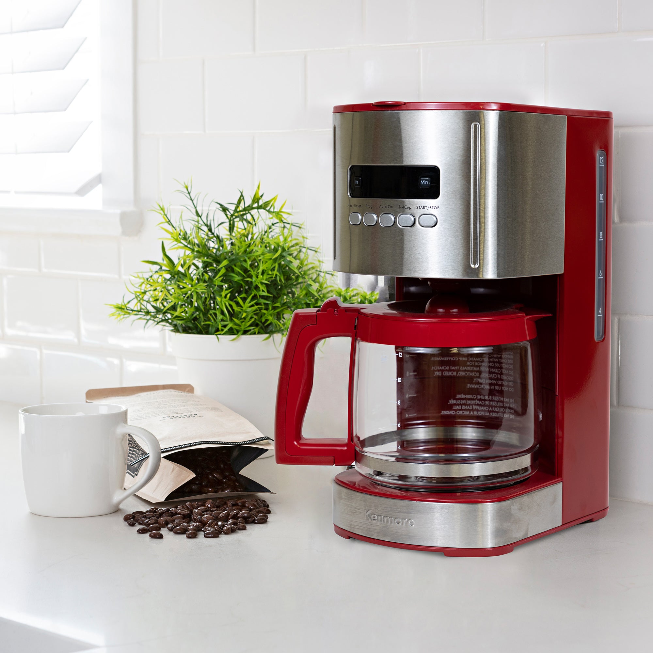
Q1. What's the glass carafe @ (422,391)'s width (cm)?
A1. 20.7 centimeters

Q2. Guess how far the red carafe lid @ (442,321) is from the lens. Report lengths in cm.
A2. 99.6 centimeters

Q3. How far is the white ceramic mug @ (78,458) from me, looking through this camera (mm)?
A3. 1075 millimeters

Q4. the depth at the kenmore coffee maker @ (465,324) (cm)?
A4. 99.8 centimeters

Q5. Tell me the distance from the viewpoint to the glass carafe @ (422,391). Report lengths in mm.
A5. 1062 millimeters

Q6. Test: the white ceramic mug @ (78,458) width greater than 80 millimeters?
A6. yes

